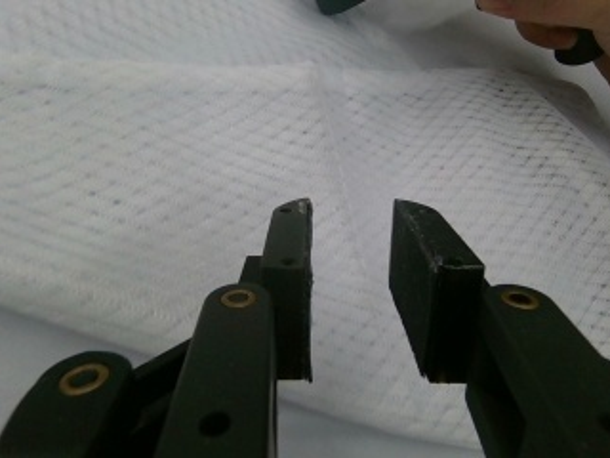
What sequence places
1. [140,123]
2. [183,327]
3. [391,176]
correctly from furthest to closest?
[391,176]
[140,123]
[183,327]

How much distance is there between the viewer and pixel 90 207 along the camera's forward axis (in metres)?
0.133

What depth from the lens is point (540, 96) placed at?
0.745 ft

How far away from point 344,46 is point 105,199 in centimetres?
12.9

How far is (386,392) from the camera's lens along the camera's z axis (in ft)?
0.461

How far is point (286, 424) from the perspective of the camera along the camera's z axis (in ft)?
0.416

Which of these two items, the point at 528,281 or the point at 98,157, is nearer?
the point at 98,157

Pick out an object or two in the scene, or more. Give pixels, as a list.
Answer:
- mesh cloth [145, 172]

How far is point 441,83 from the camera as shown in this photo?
212 mm

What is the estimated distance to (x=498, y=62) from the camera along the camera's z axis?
23.5 cm

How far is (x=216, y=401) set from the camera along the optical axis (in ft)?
0.170

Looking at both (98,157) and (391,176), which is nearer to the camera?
(98,157)

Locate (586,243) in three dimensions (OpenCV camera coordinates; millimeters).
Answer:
(132, 7, 191)

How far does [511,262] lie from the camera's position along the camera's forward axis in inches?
7.09

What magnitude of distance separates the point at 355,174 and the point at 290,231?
0.288 feet

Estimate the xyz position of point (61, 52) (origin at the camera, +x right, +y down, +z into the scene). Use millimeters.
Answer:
(-88, -64, 150)

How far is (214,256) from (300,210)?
0.052 m

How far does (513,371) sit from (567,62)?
20.7cm
